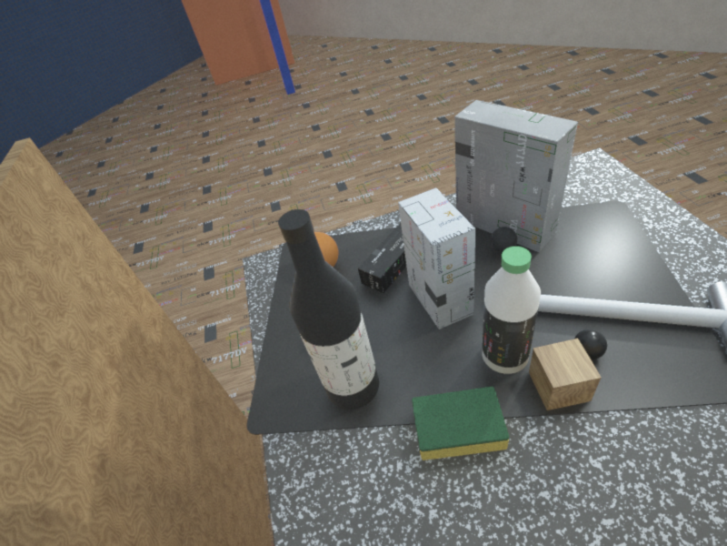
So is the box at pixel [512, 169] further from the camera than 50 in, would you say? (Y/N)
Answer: N
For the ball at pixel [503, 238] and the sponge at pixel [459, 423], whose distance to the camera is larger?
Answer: the ball
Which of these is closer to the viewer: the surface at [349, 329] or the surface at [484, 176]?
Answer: the surface at [349, 329]
